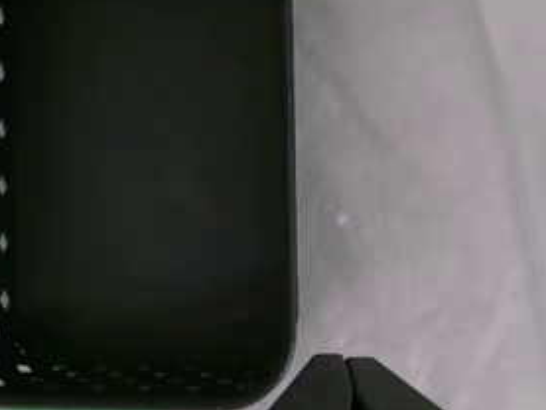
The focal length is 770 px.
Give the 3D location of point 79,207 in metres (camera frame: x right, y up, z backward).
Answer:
(-0.082, -0.002, -0.329)

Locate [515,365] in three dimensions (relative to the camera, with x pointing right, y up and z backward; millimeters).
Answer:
(96, -63, -299)

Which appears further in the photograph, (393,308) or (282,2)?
(393,308)

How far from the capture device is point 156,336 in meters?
0.320

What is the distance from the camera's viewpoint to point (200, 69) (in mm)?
323

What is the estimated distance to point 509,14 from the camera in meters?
0.305

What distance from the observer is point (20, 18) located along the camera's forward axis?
0.337 meters

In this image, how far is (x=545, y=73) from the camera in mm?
302

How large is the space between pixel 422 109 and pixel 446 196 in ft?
0.118

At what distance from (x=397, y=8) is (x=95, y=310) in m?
0.176

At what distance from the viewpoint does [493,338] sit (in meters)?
0.301

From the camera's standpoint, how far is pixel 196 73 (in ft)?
1.062

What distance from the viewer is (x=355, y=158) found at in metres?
0.313

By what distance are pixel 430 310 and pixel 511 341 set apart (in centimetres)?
3.4

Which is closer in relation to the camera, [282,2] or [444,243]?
[282,2]

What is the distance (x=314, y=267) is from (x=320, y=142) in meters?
0.051

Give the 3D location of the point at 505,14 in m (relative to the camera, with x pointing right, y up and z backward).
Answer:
(0.092, 0.074, -0.305)

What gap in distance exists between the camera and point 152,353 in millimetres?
317

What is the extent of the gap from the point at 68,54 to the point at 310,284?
0.468ft

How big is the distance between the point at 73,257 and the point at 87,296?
0.059 ft
